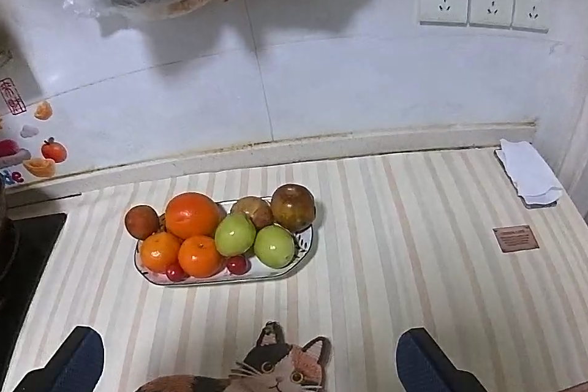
Does the dark round fruit @ x=293, y=205 measure less than 4.8 cm from side to side?
A: Yes
B: No
Answer:
B
What depth would a depth sensor at the camera report for the white oval plate @ x=259, y=272?
A: 53.3 cm
B: 114.2 cm
Answer:
A
